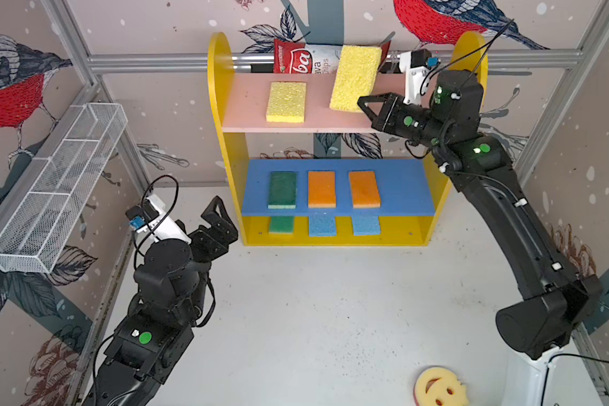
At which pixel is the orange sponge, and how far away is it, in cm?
(365, 191), 99.2 cm
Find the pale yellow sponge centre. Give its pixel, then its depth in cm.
(322, 183), 101.8 cm
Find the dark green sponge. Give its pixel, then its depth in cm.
(282, 187), 100.6 cm
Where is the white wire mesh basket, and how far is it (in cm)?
(75, 165), 84.4 cm
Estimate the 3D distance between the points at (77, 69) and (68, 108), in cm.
10.9
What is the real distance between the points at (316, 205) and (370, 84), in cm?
35.2
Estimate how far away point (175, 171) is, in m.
1.222
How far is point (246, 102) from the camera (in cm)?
83.3
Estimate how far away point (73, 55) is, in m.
0.912
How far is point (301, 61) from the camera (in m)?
0.873
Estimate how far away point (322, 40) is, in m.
0.942
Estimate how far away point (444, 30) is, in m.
0.924
